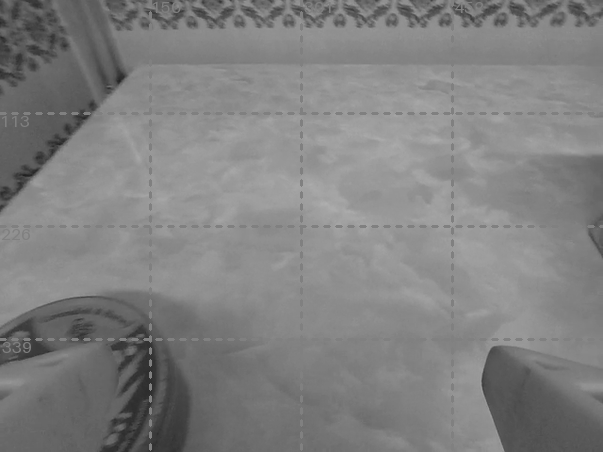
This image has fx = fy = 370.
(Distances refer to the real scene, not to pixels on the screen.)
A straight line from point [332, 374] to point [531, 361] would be 12.2 centimeters long.
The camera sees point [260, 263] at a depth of 24.1 centimeters.
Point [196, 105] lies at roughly 39.2 centimeters from the camera.
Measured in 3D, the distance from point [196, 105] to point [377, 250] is 26.1 centimeters.
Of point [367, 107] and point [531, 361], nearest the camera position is point [531, 361].
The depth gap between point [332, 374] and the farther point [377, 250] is 5.5 centimeters.
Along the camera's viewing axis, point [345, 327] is 20.7 centimeters out.
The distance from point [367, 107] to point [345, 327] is 24.6 centimeters.
